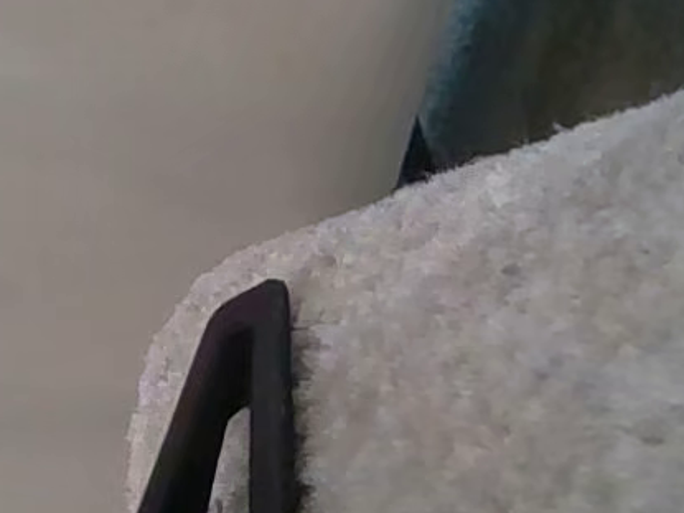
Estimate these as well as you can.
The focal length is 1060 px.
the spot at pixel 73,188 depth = 8.1 in
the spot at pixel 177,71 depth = 7.7 in
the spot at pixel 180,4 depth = 7.3 in
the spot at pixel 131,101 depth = 7.7 in
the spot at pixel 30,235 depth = 8.2 in
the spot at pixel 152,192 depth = 8.4 in
